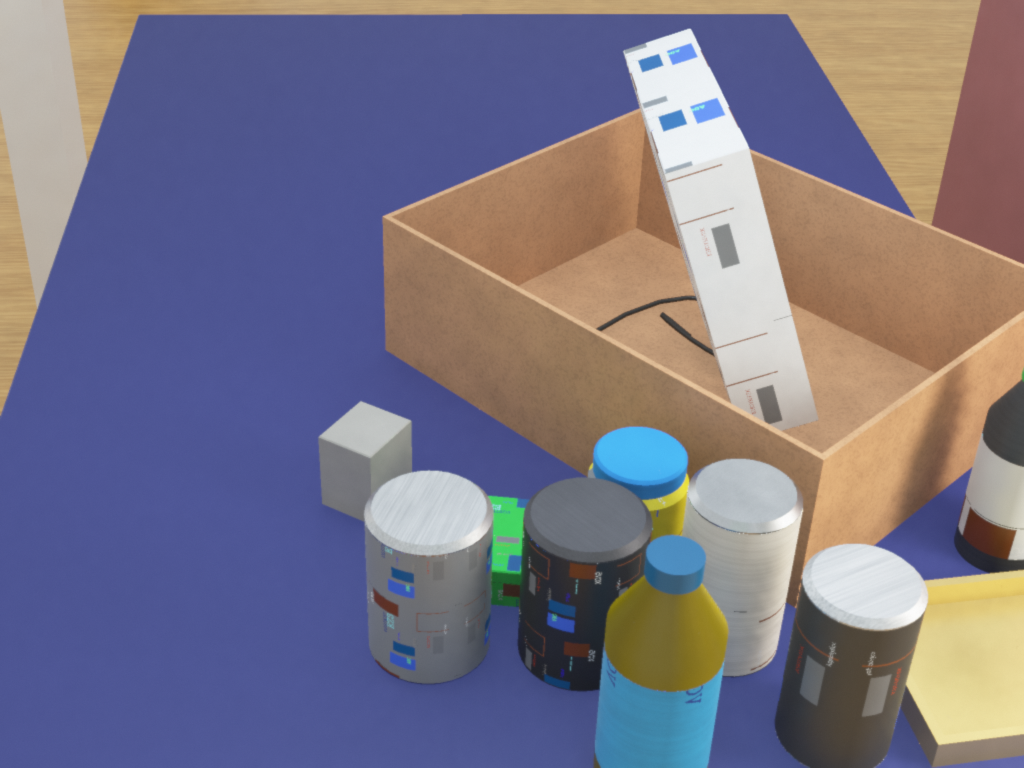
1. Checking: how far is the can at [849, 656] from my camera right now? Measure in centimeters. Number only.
77.1
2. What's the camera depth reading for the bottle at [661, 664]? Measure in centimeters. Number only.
73.9
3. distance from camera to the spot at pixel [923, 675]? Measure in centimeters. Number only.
89.0
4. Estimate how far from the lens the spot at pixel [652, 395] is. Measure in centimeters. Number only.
95.8
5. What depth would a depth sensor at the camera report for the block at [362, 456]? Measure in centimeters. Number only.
96.2
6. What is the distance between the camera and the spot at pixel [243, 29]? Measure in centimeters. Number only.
170.2
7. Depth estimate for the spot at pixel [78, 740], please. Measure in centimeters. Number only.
83.3
